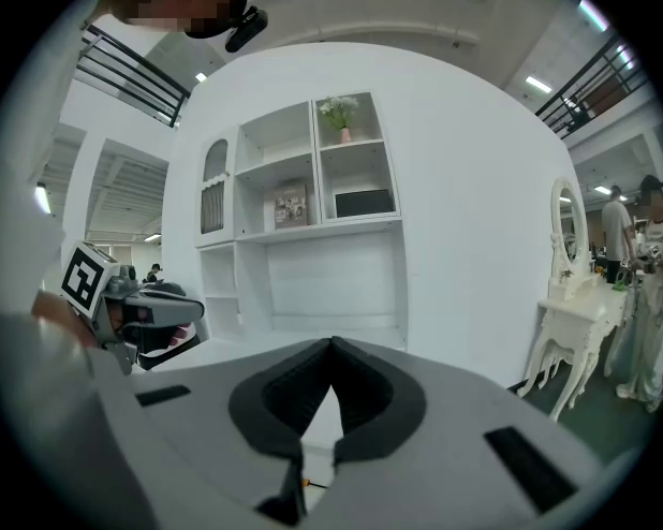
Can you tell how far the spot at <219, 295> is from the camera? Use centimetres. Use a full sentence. The spot at <219, 295> appears at a camera distance of 70.7 cm.
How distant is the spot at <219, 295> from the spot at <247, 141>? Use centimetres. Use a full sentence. The segment joining the spot at <247, 141> and the spot at <219, 295> has a length of 82.9 cm.
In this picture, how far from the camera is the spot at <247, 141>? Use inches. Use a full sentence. The depth of the spot at <247, 141> is 27.0 in.
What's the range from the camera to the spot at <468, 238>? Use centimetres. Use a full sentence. Along the camera's viewing axis, the spot at <468, 238> is 65.8 cm out.
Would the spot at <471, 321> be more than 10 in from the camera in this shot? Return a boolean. true
